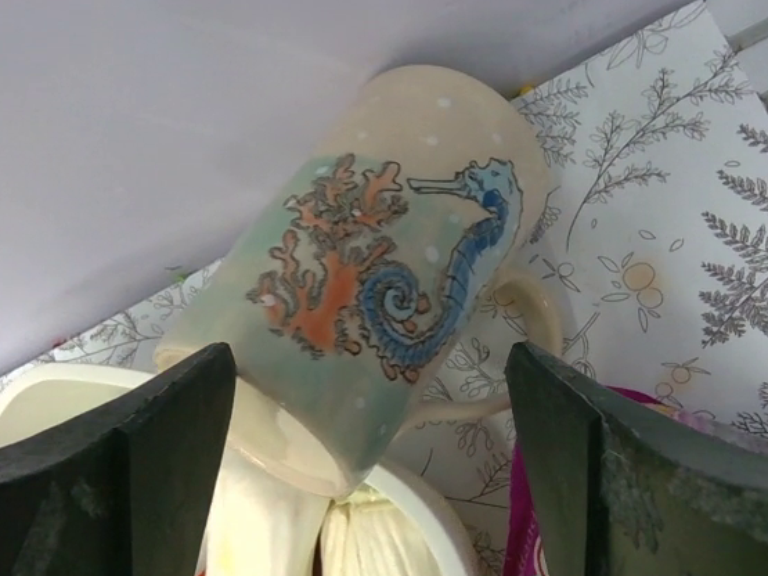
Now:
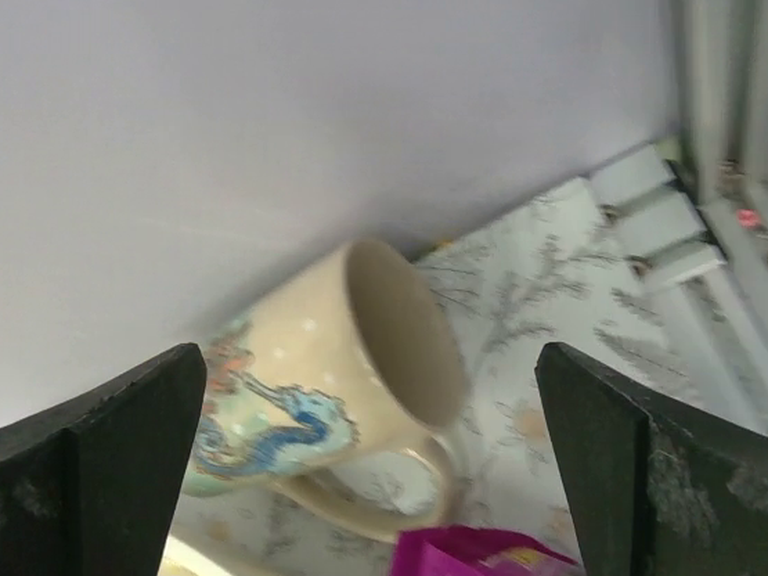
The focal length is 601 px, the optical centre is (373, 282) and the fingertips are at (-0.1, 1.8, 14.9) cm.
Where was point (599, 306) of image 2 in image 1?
[721, 146]
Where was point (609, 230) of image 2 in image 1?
[732, 60]
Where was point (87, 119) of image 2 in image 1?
out of view
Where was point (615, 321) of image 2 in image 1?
[739, 162]
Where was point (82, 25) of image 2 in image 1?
out of view
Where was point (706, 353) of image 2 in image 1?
out of view
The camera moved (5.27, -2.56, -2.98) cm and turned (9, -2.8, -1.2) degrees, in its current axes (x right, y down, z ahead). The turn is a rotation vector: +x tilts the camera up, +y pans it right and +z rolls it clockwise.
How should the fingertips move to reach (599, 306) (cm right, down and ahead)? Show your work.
Match in image 1: (721, 146)
Lens distortion: small
With the camera's turn undone = (721, 146) rotated by (-9, 2.8, 1.2) degrees = (755, 248)
Disparity in x = 755 - 599 = 156 px
Pixels from centre = 755 - 373 = 382 px
Depth = (focal length × move right - pixels from centre × move ahead) / disparity = (601 × 5.27 - 382 × (-2.98)) / 156 = (3167.27 - (-1138.36)) / 156 = 4305.63 / 156 = 27.6 cm
Right of the camera = (x - centre x) × depth / focal length = (599 - 373) × 27.6 / 601 = 10.4 cm
Down from the camera = (y - centre y) × depth / focal length = (306 - 282) × 27.6 / 601 = 1.1 cm
Offset = (right, down, depth) - fingertips = (10.4, 1.1, 27.6) - (-0.1, 1.8, 14.9) = (10.5, -0.7, 12.7) cm
Between the fingers? no
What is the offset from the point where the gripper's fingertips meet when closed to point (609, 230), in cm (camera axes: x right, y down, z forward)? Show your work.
Match in image 1: (732, 60)
Lens distortion: small
With the camera's turn undone = (732, 60) rotated by (-9, 2.8, 1.2) degrees = (760, 165)
Disparity in x = 760 - 609 = 151 px
Pixels from centre = 760 - 373 = 387 px
Depth = (focal length × move right - pixels from centre × move ahead) / disparity = (601 × 5.27 - 387 × (-2.98)) / 151 = (3167.27 - (-1153.26)) / 151 = 4320.53 / 151 = 28.6 cm
Right of the camera = (x - centre x) × depth / focal length = (609 - 373) × 28.6 / 601 = 11.2 cm
Down from the camera = (y - centre y) × depth / focal length = (230 - 282) × 28.6 / 601 = -2.5 cm
Offset = (right, down, depth) - fingertips = (11.2, -2.5, 28.6) - (-0.1, 1.8, 14.9) = (11.3, -4.3, 13.7) cm
Between the fingers? no
